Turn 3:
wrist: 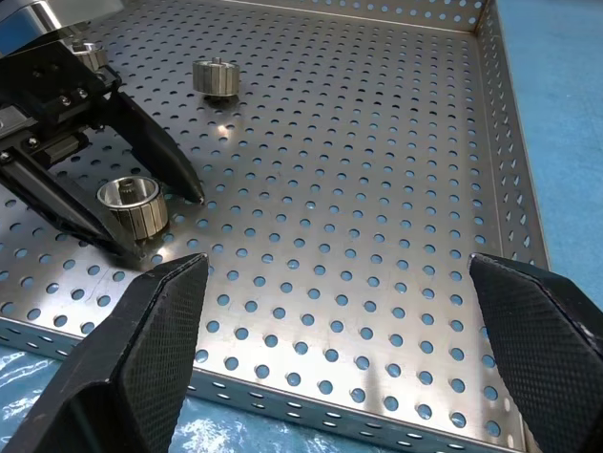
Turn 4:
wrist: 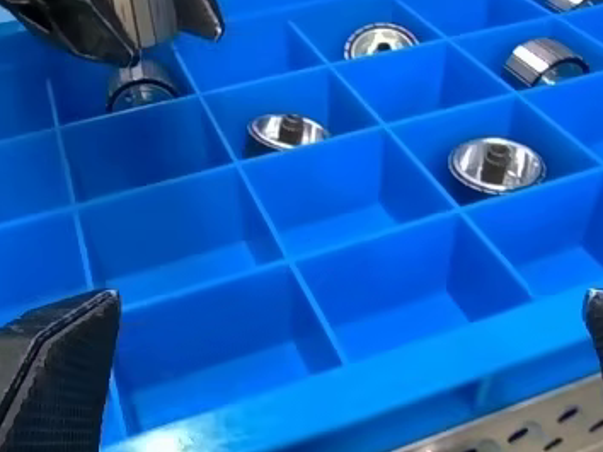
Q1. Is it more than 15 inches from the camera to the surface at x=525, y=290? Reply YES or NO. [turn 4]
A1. NO

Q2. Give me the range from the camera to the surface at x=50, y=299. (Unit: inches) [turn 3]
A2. about 7.2 inches

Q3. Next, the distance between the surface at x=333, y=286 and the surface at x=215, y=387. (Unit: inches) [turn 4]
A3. about 1.8 inches

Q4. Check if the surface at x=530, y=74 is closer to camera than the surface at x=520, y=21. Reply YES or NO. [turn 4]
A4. YES

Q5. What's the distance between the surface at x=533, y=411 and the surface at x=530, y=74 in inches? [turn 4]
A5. about 6.6 inches

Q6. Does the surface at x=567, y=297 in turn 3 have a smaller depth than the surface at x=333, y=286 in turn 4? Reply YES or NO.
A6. YES

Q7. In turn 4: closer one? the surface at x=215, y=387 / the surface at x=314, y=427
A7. the surface at x=314, y=427

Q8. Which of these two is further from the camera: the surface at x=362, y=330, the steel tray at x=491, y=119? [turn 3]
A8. the steel tray at x=491, y=119

